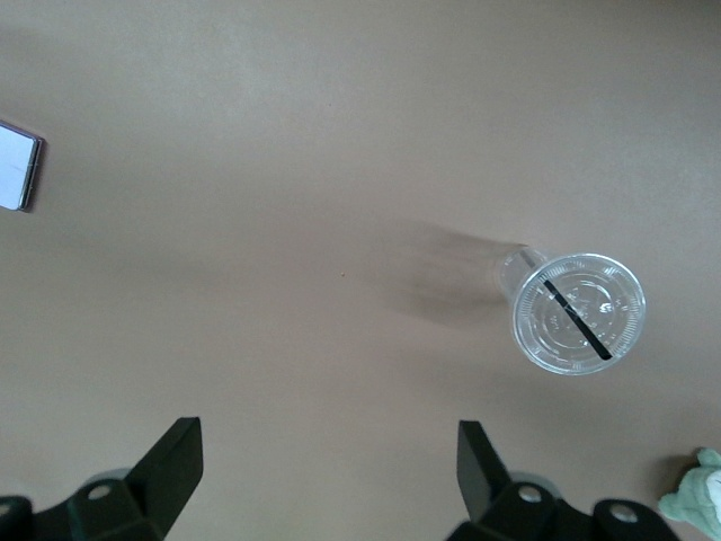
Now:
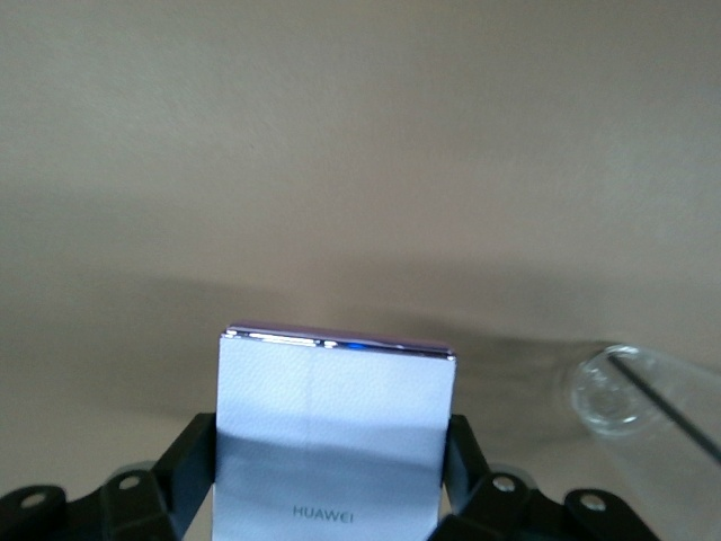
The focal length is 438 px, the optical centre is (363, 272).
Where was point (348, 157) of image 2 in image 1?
[381, 116]
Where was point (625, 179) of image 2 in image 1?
[542, 146]
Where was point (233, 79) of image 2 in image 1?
[322, 65]
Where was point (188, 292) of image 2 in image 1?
[281, 184]
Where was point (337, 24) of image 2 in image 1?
[383, 40]
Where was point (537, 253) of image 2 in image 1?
[485, 184]
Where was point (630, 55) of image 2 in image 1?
[550, 73]
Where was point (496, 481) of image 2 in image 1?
on the gripper
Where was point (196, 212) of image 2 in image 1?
[292, 138]
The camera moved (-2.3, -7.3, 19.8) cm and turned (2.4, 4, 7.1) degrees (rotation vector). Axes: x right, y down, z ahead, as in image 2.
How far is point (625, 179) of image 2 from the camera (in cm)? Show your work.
In image 1: (542, 146)
Lens distortion: small
Corrected for the turn = (542, 146) rotated by (-2.4, -4, -7.1) degrees = (490, 150)
Disparity in x = 490 − 625 = -135 px
Pixels from centre = 490 − 363 = 127 px
Depth = (focal length × move right − pixels from centre × move ahead) / disparity = (438 × (-2.3) − 127 × 19.8) / (-135) = (-1007.4 − 2514.6) / (-135) = -3522 / (-135) = 26.1 cm
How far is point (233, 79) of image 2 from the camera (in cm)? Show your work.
In image 1: (322, 65)
Lens distortion: small
Corrected for the turn = (322, 65) rotated by (-2.4, -4, -7.1) degrees = (268, 93)
Disparity in x = 268 − 233 = 35 px
Pixels from centre = 268 − 363 = -95 px
Depth = (focal length × move right − pixels from centre × move ahead) / disparity = (438 × (-2.3) − (-95) × 19.8) / 35 = (-1007.4 − (-1881)) / 35 = 873.6 / 35 = 25.0 cm
